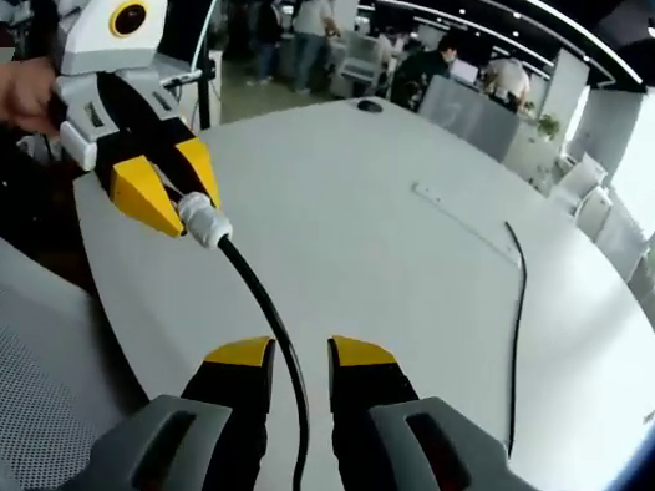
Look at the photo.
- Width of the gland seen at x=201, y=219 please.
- 1.8 cm
